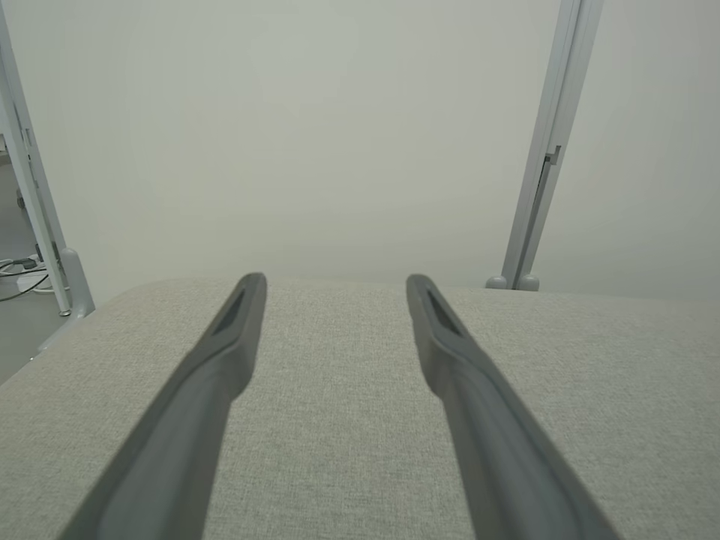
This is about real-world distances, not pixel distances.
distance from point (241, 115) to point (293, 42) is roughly 15.9 centimetres
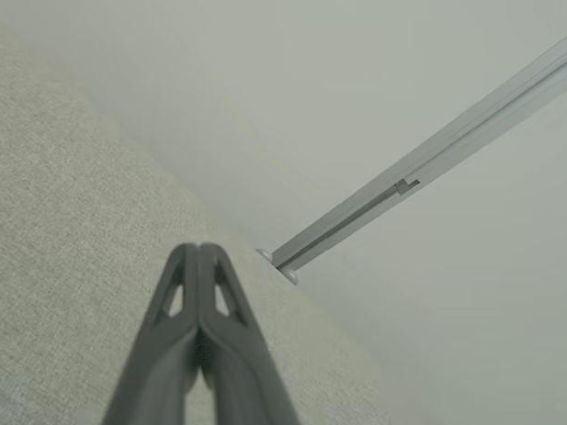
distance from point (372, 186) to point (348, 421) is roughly 44.1 centimetres
